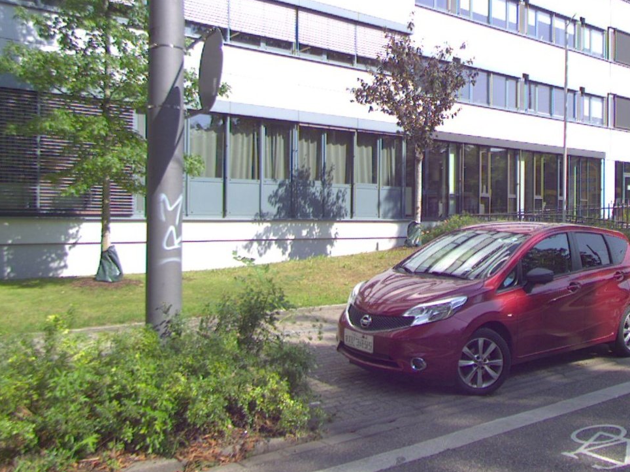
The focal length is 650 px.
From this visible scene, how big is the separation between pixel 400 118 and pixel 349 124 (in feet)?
9.14

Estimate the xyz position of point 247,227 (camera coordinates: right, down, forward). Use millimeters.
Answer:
(-1696, -220, 17056)

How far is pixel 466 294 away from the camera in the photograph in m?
5.81

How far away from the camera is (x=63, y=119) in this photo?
10.8 metres

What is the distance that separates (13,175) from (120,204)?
2.20m

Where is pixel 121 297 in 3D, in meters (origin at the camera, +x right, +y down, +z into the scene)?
(-3.04, 0.93, 10.78)

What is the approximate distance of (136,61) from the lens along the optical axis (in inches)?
459

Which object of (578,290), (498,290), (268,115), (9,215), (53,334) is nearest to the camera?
(498,290)

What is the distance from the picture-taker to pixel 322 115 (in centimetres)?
1815

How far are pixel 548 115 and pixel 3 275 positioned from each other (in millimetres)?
21203

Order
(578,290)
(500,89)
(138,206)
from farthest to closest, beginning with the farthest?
(500,89) > (138,206) > (578,290)

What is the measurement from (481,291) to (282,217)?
12.1m

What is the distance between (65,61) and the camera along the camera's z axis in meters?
11.4

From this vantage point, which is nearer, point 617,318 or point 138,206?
point 617,318

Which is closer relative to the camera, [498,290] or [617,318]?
[498,290]

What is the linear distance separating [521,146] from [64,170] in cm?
1834

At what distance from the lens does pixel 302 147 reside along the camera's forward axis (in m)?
18.2

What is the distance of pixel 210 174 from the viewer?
16.8m

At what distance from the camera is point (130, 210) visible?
1544 cm

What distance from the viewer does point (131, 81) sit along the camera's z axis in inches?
504

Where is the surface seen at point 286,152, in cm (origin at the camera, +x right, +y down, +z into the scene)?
(-73, -221, 1793)

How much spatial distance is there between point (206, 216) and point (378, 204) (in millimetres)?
5536
